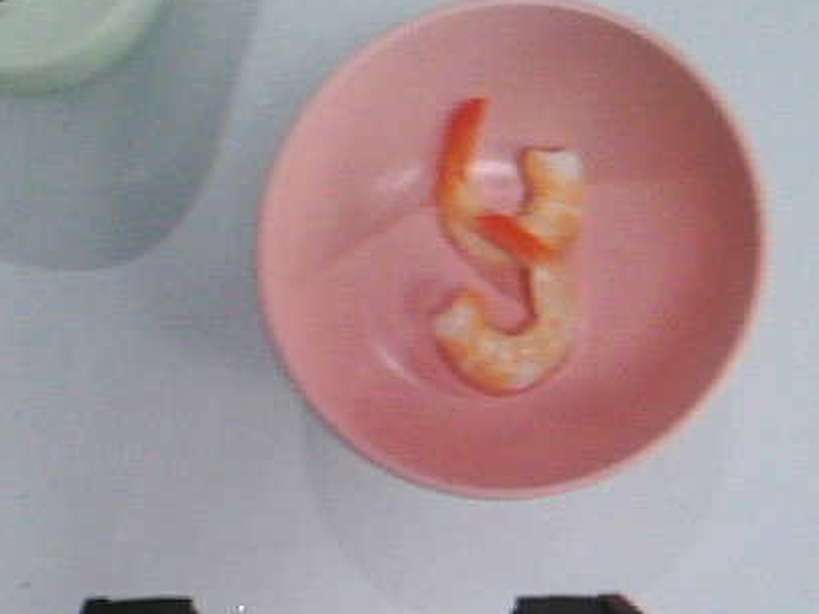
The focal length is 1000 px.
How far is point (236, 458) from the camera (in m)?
0.324
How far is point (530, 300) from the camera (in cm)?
31.3
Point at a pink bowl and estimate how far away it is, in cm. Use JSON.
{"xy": [359, 256], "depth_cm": 31.5}
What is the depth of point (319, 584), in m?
0.320
